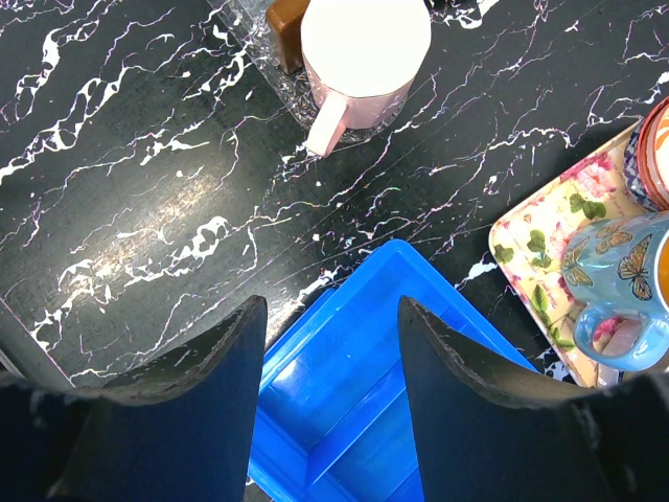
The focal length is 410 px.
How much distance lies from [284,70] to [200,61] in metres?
0.079

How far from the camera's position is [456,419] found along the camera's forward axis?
0.263 ft

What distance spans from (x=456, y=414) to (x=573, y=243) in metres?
0.344

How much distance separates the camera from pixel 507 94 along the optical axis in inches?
15.00

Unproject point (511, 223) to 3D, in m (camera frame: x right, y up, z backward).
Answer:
(0.160, 0.030, -0.378)

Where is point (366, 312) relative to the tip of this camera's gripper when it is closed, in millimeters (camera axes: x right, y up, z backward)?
(27, -32, -222)

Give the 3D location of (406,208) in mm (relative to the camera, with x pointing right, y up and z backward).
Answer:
(62, 43, -378)

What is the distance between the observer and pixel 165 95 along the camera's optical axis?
0.369 metres

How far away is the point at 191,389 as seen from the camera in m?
0.071

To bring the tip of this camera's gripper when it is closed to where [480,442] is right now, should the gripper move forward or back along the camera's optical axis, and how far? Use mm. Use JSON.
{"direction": "back", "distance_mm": 82}

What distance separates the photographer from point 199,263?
1.220ft

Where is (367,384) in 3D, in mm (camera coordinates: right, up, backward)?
(26, -117, -372)

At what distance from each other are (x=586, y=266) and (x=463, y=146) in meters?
0.148

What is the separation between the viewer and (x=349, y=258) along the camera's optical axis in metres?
0.377

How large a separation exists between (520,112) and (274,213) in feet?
0.815

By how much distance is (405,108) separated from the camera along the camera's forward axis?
1.238 feet

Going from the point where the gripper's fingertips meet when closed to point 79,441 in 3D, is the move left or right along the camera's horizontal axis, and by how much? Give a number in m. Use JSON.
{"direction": "left", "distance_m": 0.027}

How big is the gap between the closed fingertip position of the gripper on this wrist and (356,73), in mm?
175

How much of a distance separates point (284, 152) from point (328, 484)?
0.969 feet

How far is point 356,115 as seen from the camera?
11.65 inches

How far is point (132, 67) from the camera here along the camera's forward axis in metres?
0.368

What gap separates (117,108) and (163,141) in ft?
0.169
